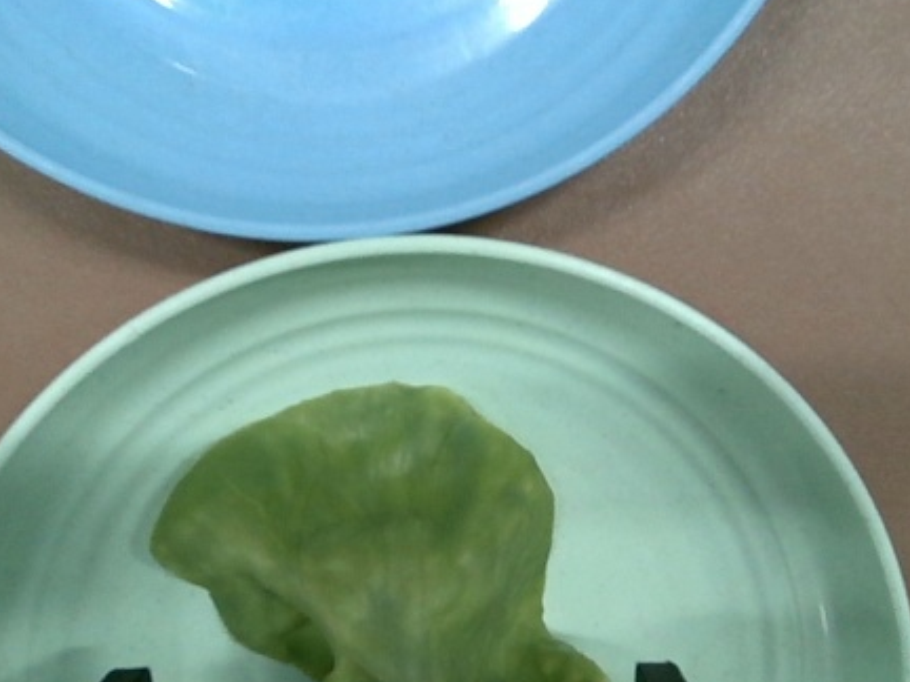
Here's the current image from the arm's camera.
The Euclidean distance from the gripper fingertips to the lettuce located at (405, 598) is 2.8 centimetres.
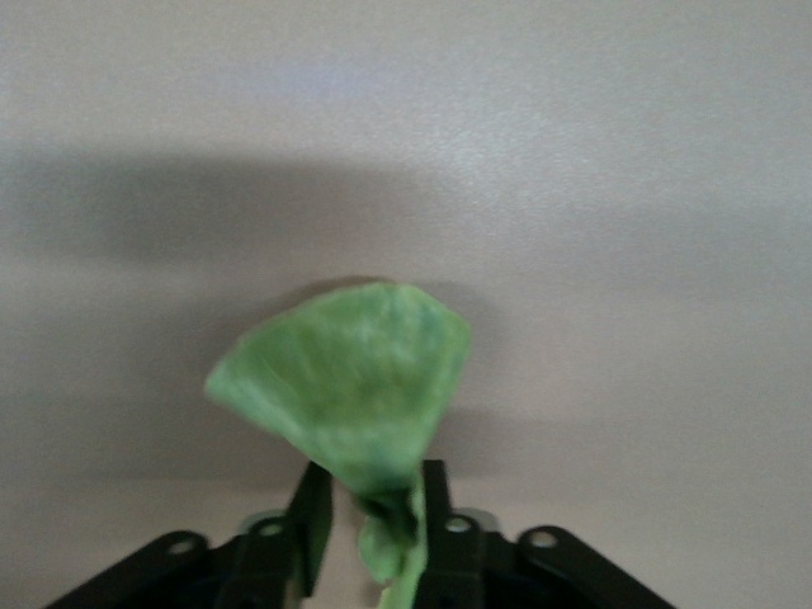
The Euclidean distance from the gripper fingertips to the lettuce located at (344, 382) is 4.4 centimetres.
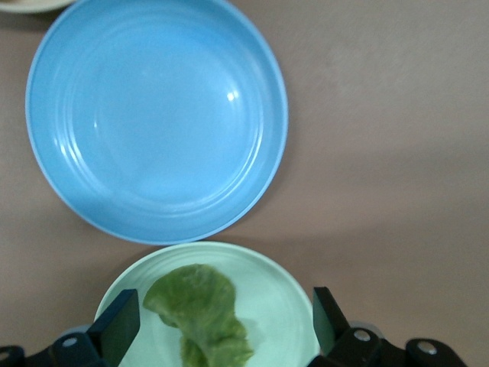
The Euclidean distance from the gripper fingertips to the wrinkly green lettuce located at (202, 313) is 9.6 centimetres.
